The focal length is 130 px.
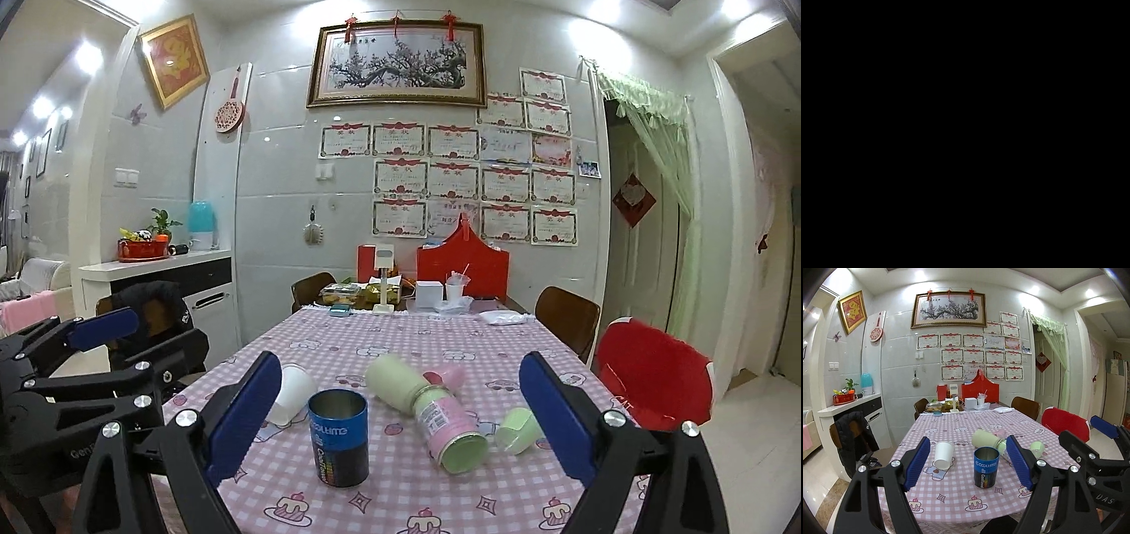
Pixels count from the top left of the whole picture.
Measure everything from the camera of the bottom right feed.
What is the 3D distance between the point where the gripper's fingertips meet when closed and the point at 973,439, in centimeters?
38.4

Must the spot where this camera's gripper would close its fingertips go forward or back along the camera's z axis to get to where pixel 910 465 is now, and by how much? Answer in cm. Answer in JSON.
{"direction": "back", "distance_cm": 5.7}

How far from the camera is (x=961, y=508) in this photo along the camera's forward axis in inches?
9.24

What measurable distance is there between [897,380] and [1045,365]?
258.3 cm

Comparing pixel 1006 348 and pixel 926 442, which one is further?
pixel 1006 348

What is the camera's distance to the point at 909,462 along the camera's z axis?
0.245 feet

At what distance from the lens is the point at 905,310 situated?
1.187 meters

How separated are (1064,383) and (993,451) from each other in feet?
7.408

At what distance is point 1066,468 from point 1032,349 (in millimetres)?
1709

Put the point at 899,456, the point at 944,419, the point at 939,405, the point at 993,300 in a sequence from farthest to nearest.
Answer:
the point at 993,300 > the point at 939,405 > the point at 944,419 > the point at 899,456

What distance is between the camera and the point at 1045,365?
209.8 cm

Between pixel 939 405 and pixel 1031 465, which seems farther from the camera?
pixel 939 405

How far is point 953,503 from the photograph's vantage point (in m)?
0.251

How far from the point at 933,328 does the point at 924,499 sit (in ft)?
5.355

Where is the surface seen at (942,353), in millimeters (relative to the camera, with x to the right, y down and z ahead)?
(-307, -625, 1408)

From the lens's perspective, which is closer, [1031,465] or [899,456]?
[1031,465]

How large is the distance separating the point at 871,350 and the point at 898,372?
559 millimetres

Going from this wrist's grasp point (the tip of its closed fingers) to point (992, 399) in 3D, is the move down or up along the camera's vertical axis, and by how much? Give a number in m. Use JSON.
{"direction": "up", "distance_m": 0.095}

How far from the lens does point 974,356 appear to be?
147.1cm

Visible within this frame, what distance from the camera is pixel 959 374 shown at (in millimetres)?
1496

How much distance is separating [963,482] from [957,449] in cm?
19.4

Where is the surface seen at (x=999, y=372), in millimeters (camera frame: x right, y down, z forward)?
(413, -414, 1555)

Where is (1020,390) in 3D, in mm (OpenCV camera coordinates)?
(744, -204, 1648)

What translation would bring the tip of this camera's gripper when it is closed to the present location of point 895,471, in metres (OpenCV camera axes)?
(-0.046, 0.008, -0.067)

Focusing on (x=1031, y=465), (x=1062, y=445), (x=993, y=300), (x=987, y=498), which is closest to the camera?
(x=1031, y=465)

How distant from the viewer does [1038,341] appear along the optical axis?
6.812 feet

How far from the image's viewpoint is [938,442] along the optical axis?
58.0 centimetres
